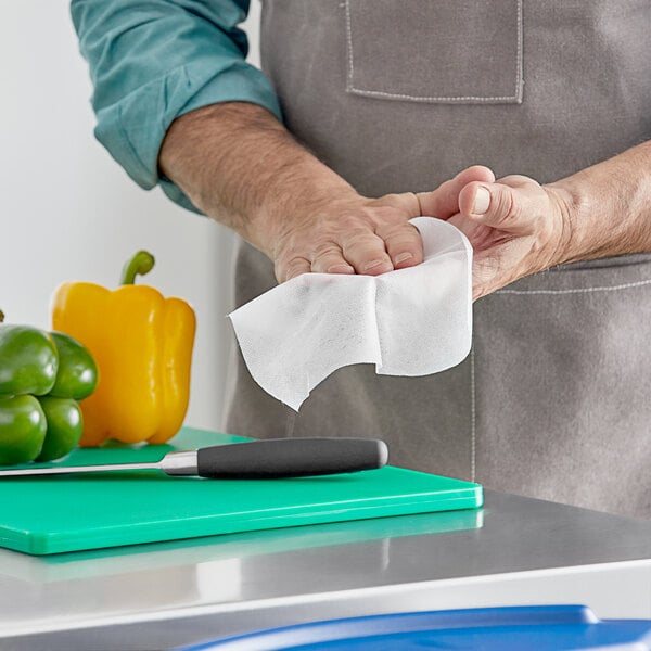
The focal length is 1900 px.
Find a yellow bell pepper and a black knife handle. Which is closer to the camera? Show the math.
Yellow bell pepper: pixel (130, 355), depth ≈ 133.9 cm
Black knife handle: pixel (290, 458), depth ≈ 108.4 cm
Depths: 108.4 < 133.9
Answer: black knife handle
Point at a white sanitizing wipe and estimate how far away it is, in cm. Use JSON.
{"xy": [361, 319], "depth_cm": 104.0}
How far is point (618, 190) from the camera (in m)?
1.234
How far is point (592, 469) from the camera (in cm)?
138.3
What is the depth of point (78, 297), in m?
1.361
